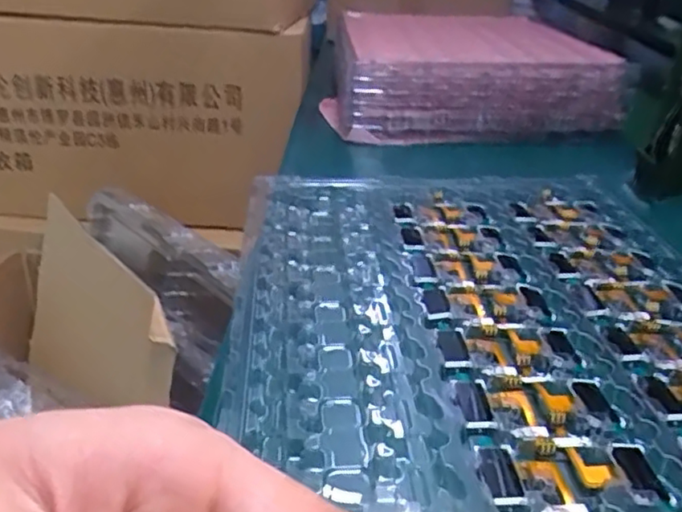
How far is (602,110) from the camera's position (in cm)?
71.6

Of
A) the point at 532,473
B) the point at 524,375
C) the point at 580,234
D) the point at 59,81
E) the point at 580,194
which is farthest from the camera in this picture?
the point at 59,81

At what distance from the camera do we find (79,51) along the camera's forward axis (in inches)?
34.79

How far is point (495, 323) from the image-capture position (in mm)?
375

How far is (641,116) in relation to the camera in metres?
0.707

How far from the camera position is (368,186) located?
54.4 cm

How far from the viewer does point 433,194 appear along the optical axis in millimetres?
543

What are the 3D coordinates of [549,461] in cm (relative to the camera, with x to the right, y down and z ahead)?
(9.3, 9.1, 28.1)

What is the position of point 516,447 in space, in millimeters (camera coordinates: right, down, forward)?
(80, 87, 288)

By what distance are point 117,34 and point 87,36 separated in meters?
0.042

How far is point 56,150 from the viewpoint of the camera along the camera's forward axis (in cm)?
83.1

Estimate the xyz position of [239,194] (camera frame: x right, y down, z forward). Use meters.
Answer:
(-0.129, -0.078, 0.812)

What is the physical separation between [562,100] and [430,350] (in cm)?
46.6

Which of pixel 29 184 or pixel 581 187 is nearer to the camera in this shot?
pixel 581 187

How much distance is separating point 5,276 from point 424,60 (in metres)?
0.603

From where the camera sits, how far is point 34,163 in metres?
0.833

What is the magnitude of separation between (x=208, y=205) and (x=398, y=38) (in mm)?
318

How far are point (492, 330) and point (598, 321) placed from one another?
6.5 cm

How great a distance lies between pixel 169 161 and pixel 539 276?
0.554 m

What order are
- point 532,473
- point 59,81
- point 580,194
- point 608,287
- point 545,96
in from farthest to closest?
point 59,81 → point 545,96 → point 580,194 → point 608,287 → point 532,473

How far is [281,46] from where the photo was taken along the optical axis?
0.792 metres

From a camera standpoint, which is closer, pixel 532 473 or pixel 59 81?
pixel 532 473

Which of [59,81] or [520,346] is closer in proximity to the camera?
[520,346]
